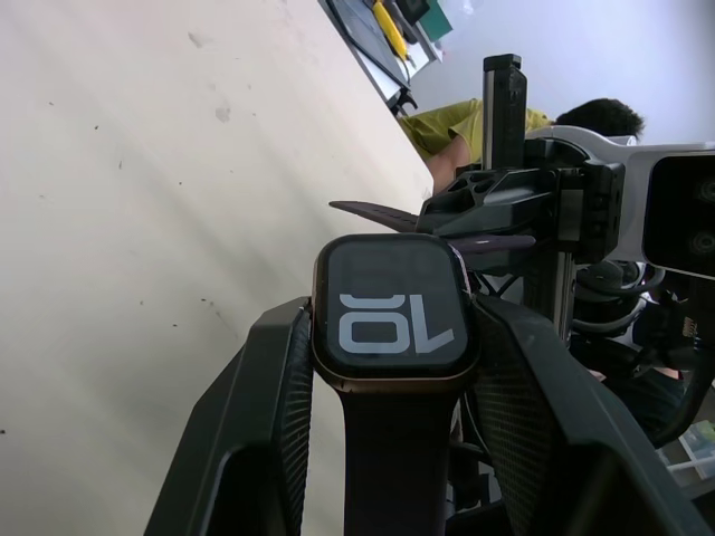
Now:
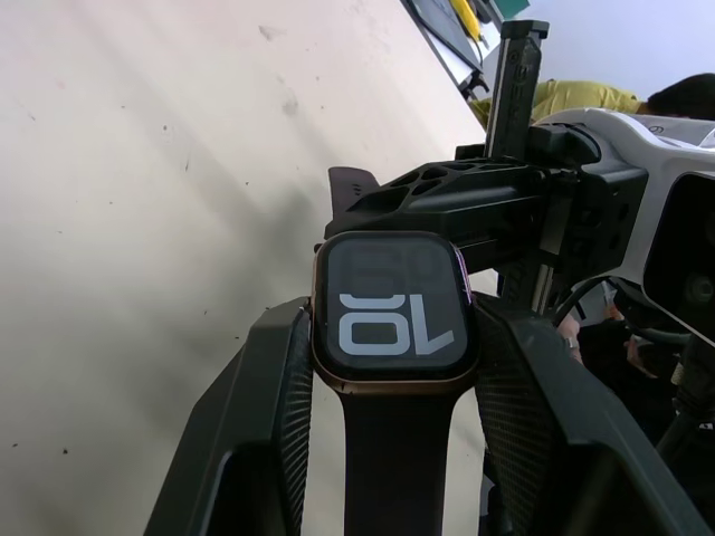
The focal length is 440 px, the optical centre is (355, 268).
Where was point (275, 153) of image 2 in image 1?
[209, 155]
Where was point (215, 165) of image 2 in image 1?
[149, 165]
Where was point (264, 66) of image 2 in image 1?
[196, 72]
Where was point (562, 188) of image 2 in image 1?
moved
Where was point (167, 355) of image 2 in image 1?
[105, 344]
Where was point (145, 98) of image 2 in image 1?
[75, 97]
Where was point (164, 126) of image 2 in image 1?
[96, 125]
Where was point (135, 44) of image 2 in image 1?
[62, 43]
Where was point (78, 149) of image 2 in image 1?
[5, 142]
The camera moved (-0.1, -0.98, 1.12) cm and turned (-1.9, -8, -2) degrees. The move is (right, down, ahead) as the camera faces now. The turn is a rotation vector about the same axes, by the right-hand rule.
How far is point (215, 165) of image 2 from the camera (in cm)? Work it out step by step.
In image 1: (149, 165)
Lens distortion: small
With the camera's turn undone = (149, 165) rotated by (1.9, 8, 2) degrees = (222, 149)
Disparity in y = 149 - 165 = -16 px
Pixels from centre = 149 - 268 = -119 px
Depth = (focal length * move down - pixels from centre * move ahead) / disparity = (440 * (-0.98) - (-119) * 1.12) / (-16) = (-431.2 - (-133.28)) / (-16) = -297.92 / (-16) = 18.6 cm
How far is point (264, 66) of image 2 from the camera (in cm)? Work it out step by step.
In image 1: (196, 72)
Lens distortion: small
With the camera's turn undone = (196, 72) rotated by (1.9, 8, 2) degrees = (268, 58)
Disparity in y = 58 - 66 = -8 px, too small to triangulate
Estimated depth: about 23.7 cm
